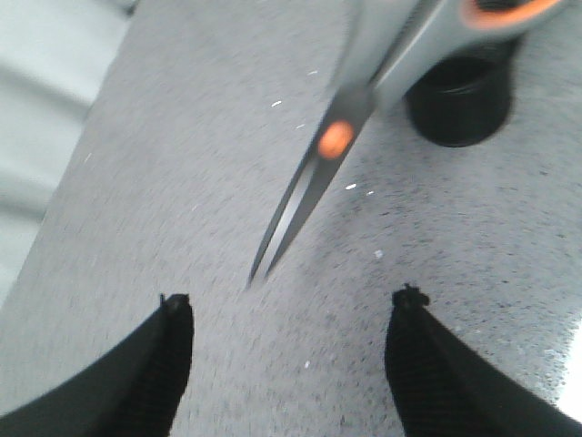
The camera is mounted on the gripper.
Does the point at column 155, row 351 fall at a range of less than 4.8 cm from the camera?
no
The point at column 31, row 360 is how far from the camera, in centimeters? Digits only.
46.0
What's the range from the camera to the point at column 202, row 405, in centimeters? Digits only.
38.0
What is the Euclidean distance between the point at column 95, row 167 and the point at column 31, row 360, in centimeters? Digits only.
21.0
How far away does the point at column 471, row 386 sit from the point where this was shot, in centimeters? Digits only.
7.5
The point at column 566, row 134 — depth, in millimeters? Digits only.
338
